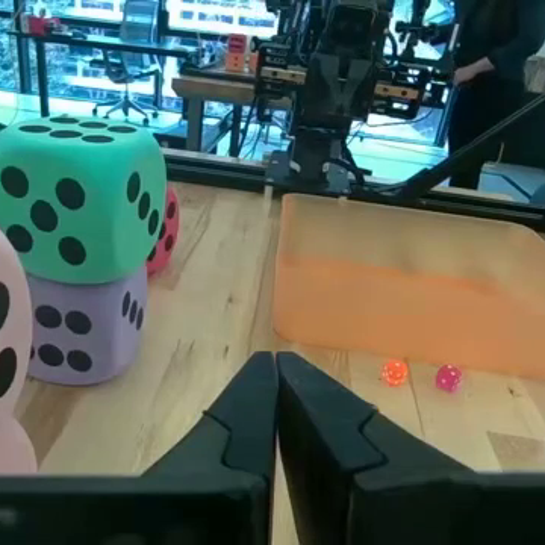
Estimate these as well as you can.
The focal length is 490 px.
Query: To bring the small dice @ [448, 373] to the middle of the view, should the image content be dragged right or left?
Result: Left
Query: If you read the photo like a line of English text, does the teal cube @ [74, 174] come before or after the middle?
Result: Before
Query: If the image were flipped left-to-right, on which side of the small dice @ [448, 373] would the teal cube @ [74, 174] be, right or left?
Result: Right
Query: If the small dice @ [448, 373] and the teal cube @ [74, 174] swapped places, would the small dice @ [448, 373] end up closer to the camera than it is now?
Result: Yes
